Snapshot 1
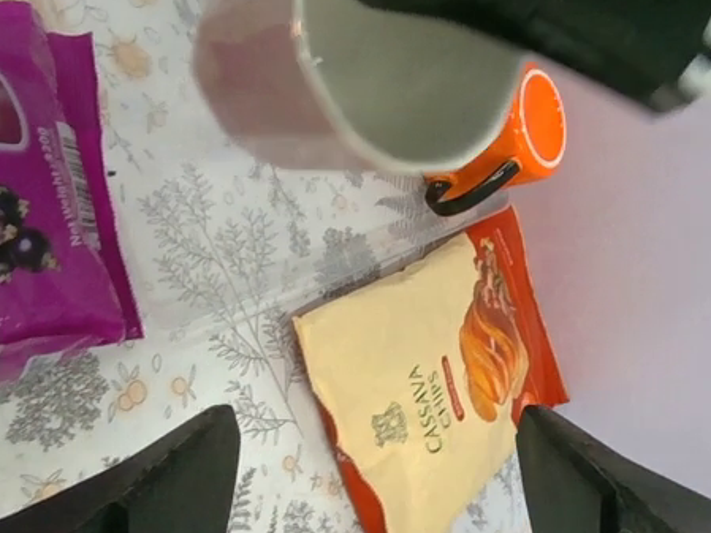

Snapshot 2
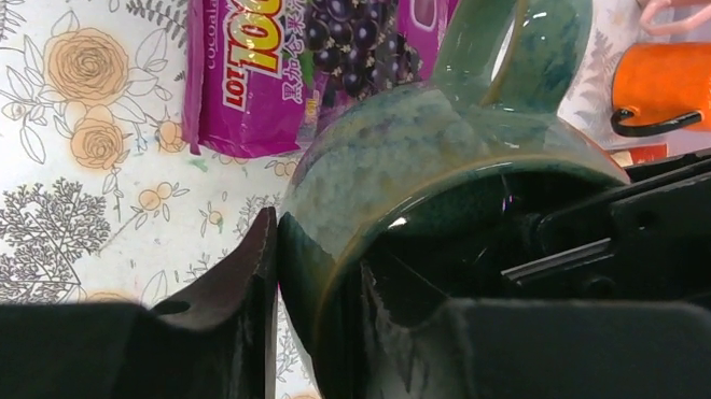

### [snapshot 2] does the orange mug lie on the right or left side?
right

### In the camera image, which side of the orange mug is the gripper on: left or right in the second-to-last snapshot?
left

